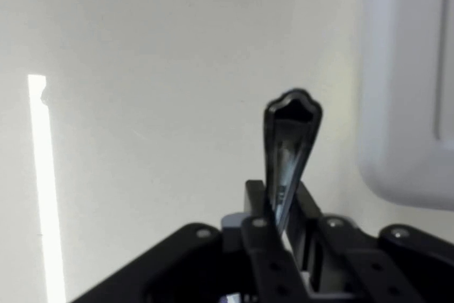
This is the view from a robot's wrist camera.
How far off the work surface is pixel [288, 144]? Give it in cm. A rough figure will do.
approximately 12 cm
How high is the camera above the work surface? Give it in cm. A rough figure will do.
approximately 28 cm
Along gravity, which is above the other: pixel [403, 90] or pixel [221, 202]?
pixel [403, 90]
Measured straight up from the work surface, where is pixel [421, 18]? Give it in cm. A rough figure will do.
approximately 12 cm
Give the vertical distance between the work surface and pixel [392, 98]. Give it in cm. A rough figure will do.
approximately 12 cm
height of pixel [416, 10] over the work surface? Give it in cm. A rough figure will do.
approximately 12 cm
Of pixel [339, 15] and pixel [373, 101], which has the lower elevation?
pixel [339, 15]
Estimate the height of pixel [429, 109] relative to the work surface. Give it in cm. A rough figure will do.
approximately 12 cm
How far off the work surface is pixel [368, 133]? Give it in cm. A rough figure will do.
approximately 12 cm
